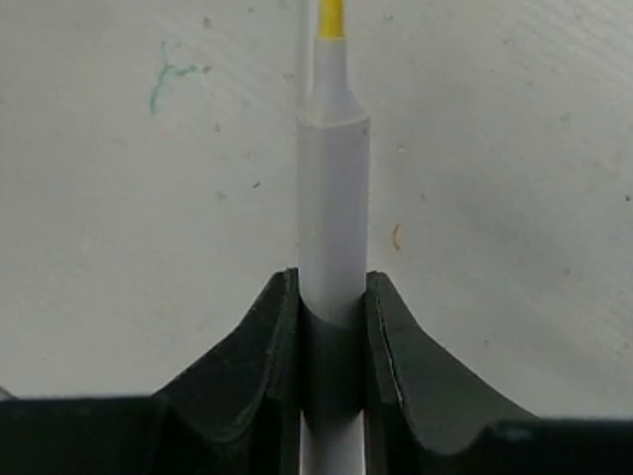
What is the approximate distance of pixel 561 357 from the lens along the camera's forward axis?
0.755ft

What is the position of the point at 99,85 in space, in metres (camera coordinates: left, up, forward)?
(0.077, 0.054, 0.242)

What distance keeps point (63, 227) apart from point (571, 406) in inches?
7.65

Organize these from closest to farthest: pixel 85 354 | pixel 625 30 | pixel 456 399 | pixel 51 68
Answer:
pixel 456 399
pixel 625 30
pixel 51 68
pixel 85 354

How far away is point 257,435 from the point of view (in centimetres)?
7.1

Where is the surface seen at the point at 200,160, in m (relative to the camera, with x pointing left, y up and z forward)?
(0.041, 0.027, 0.241)

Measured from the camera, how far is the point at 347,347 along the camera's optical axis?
125mm

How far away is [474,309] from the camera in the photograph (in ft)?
0.763

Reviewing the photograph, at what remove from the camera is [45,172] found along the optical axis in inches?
10.10

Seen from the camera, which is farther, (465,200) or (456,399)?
(465,200)

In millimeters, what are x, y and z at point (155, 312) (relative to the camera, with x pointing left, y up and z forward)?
(61, -28, 262)

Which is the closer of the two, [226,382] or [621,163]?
[226,382]

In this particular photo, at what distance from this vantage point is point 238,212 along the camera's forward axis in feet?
0.797

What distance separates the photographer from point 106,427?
3.6 centimetres

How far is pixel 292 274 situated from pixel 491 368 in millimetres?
123

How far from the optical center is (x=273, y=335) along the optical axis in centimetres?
10.6

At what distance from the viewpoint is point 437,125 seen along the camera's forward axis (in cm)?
21.8

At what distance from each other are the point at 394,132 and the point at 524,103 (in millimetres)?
42

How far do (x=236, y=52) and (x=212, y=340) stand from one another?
0.348 feet

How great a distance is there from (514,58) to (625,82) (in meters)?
0.034

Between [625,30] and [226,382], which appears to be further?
[625,30]

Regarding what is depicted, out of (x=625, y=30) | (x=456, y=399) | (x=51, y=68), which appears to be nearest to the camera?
(x=456, y=399)

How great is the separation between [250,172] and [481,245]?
8.2cm
